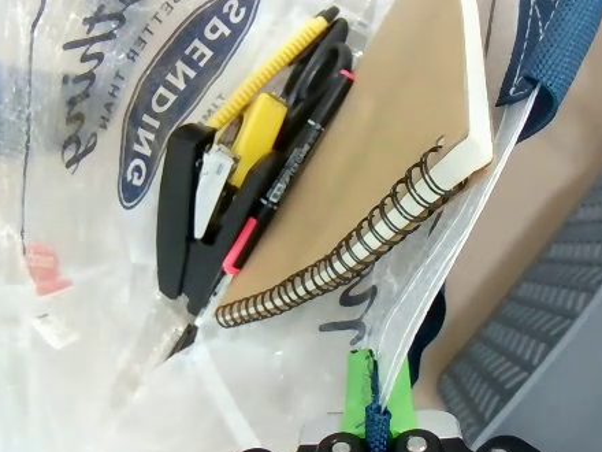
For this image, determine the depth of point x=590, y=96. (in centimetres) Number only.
34.1
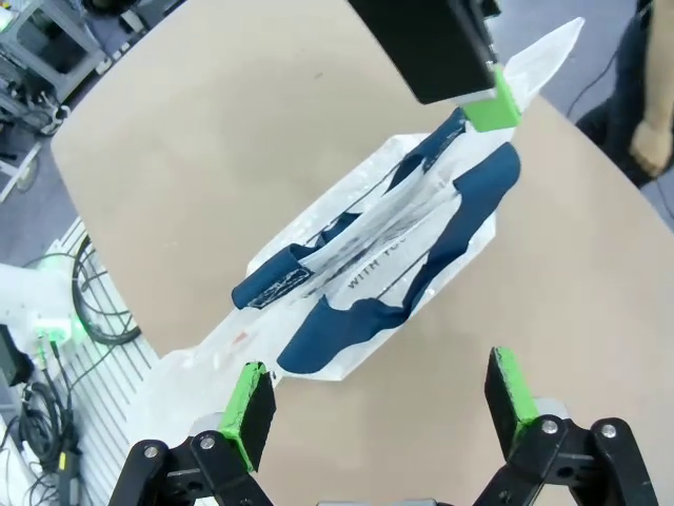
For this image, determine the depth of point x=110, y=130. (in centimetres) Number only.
51.8
